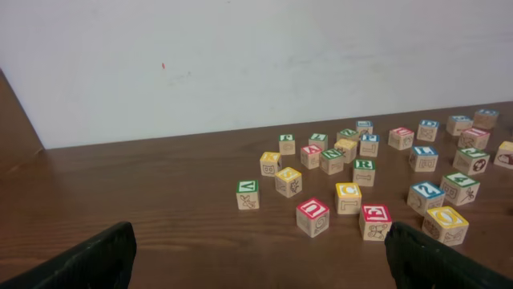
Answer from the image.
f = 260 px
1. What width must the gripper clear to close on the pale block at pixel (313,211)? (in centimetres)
4.4 centimetres, roughly.
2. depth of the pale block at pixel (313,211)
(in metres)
Close to 0.317 metres.
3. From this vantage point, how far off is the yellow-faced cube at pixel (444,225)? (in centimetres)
The yellow-faced cube at pixel (444,225) sits about 27.7 centimetres away.
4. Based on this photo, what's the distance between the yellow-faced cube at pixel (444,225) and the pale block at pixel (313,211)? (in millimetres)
About 139 millimetres.
